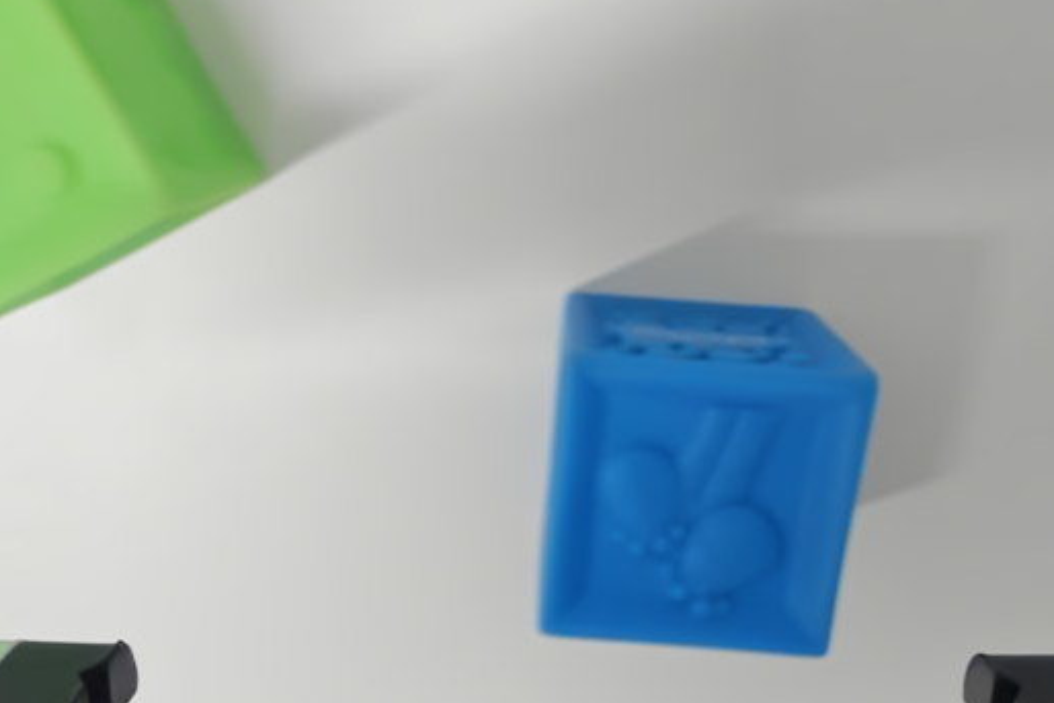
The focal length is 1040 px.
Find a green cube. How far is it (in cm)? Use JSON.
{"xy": [70, 132], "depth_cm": 16.6}
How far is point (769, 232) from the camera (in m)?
0.22
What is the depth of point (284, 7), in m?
0.21
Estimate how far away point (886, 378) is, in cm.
23.1
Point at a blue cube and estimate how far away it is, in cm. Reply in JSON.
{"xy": [712, 421], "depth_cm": 18.3}
